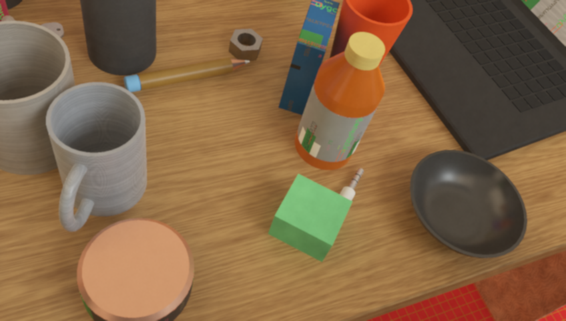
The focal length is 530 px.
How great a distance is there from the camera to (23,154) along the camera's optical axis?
435 millimetres

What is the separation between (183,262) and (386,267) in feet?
0.600

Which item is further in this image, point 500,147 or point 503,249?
point 500,147

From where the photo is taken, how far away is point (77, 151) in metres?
0.377

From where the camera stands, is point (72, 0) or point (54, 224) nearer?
point (54, 224)

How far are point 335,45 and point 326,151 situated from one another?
120 millimetres

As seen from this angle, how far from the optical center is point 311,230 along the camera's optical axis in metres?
0.443

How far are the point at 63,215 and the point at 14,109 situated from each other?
0.087m

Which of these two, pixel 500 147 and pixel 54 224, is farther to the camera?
pixel 500 147

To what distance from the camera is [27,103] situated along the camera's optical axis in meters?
0.390

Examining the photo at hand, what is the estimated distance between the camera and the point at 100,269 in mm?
390

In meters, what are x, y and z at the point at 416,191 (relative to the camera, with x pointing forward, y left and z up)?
(0.509, -0.127, -0.030)

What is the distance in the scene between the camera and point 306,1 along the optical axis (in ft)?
2.172

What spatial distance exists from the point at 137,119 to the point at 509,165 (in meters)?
0.391

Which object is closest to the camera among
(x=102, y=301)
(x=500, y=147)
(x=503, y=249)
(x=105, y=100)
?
(x=102, y=301)

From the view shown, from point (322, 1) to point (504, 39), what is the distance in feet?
0.947

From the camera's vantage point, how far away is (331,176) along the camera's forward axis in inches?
20.46

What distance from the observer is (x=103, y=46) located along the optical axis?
50.9 centimetres

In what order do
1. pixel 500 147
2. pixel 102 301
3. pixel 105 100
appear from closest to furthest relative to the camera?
pixel 102 301 < pixel 105 100 < pixel 500 147

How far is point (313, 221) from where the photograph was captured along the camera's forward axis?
1.469 ft

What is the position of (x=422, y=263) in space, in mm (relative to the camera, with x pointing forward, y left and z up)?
(484, -127, -94)

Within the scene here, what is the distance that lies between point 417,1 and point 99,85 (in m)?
0.441

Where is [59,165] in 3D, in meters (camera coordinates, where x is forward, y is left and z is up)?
(0.409, 0.172, -0.004)
